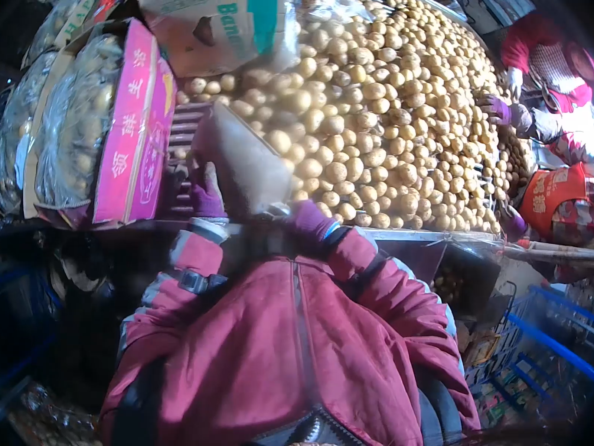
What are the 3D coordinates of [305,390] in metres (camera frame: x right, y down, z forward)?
(0.008, 0.127, 0.140)

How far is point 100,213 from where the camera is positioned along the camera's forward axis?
26.3cm

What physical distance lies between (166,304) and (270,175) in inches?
11.10

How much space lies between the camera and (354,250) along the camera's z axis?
0.367m

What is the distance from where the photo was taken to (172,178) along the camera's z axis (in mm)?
507

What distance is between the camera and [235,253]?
1.198 metres

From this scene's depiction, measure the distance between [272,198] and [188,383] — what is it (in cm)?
33.3

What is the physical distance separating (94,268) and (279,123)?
1476mm

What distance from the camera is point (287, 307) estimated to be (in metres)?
0.240

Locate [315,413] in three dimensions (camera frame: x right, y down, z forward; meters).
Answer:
(0.015, 0.134, 0.119)

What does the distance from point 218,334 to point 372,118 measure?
20.82 inches

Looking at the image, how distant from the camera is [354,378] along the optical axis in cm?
15.0

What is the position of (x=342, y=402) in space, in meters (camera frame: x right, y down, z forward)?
(0.035, 0.132, 0.128)

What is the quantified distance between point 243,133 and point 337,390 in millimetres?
384

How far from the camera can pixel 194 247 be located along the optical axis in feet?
1.171

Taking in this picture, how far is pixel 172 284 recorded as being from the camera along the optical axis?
1.084 feet

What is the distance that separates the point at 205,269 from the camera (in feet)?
1.204
